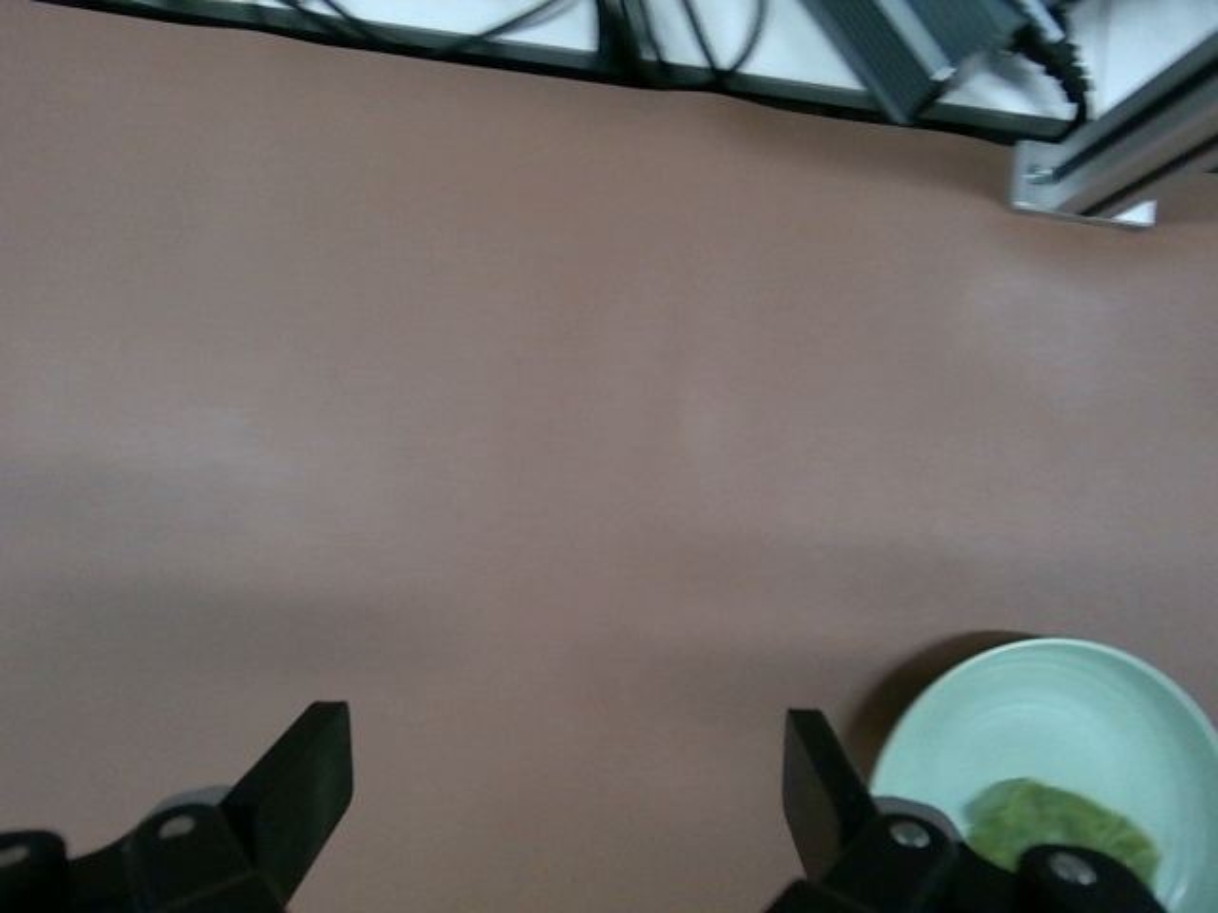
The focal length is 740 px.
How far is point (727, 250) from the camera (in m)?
0.404
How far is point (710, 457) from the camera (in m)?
0.396
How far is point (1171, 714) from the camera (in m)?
0.386
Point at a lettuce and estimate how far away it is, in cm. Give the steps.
Location: (1057, 822)
Edges: (970, 819), (1150, 836)
Apparent size = √((1150 - 970)² + (836 - 819)²) = 181 px
True size ≈ 9.6 cm
Distance = focal length × true size / apparent size = 740 × 9.6 / 181 = 39.2 cm
